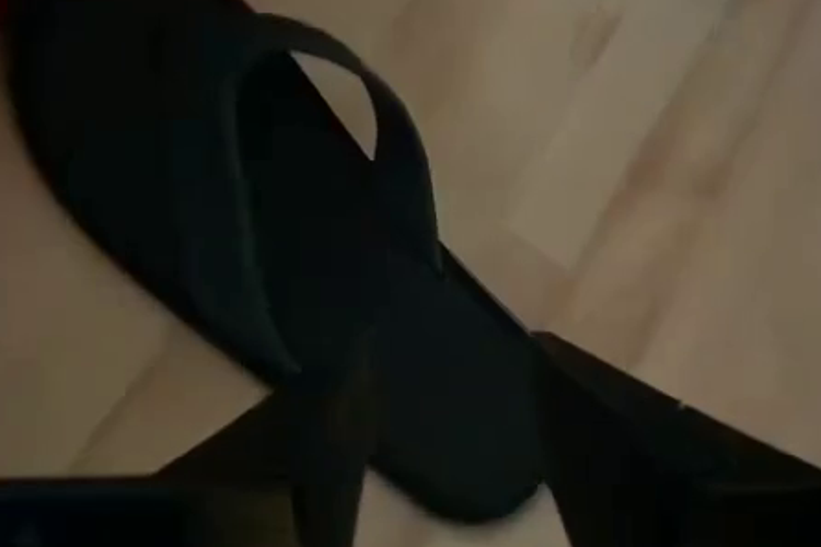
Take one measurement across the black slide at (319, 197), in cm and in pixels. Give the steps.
True size: about 13.2 cm
Opposite edges: (201, 332), (402, 104)
Apparent size = sqrt((402 - 201)^2 + (332 - 104)^2) = 304 px
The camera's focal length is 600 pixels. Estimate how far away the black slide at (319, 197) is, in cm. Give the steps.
Distance = focal length * true size / apparent size = 600 * 13.2 / 304 = 26.1 cm
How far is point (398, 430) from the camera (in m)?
0.243
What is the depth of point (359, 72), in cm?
26.6
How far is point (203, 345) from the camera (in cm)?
23.8
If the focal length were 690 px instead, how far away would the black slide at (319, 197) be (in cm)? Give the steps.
Distance = focal length * true size / apparent size = 690 * 13.2 / 304 = 30.0 cm
